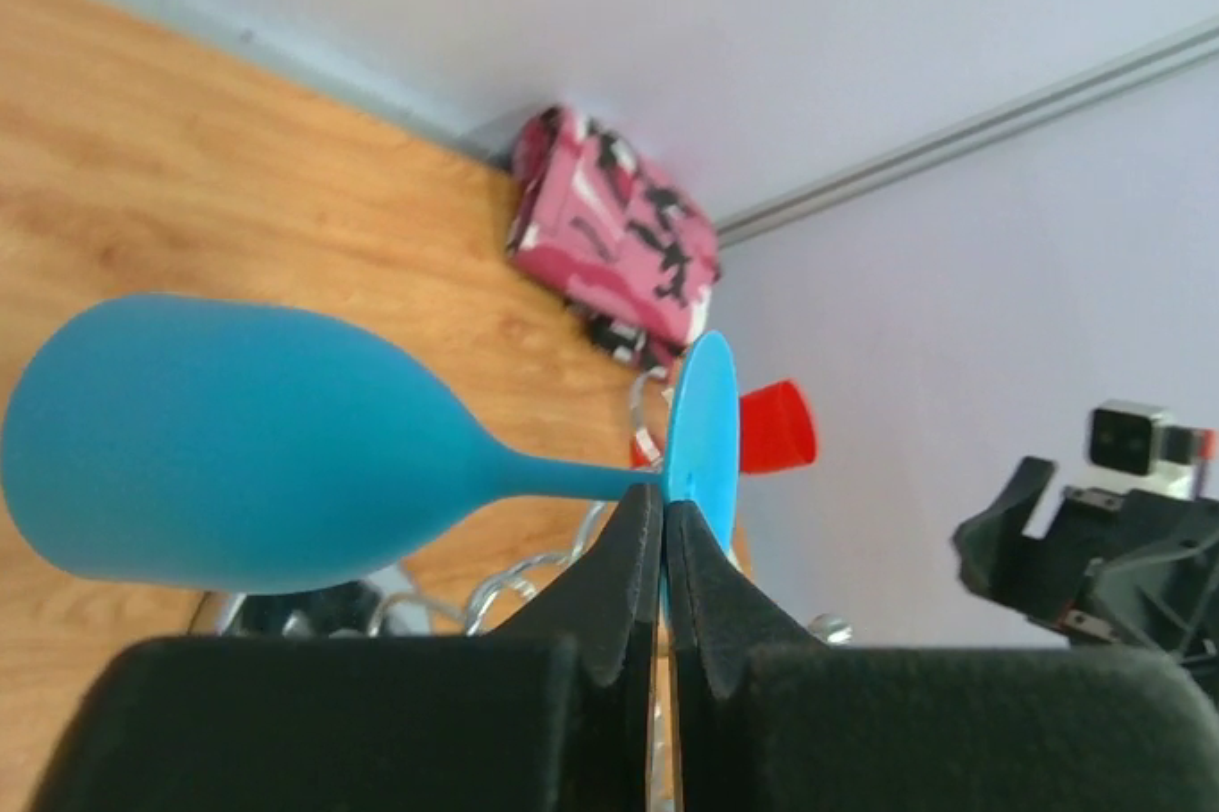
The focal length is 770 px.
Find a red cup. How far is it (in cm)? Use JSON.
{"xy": [780, 444], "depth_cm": 69.5}
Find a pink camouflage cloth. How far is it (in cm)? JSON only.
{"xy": [610, 236], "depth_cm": 71.4}
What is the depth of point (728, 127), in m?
0.784
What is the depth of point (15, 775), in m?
0.309
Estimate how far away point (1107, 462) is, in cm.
49.9
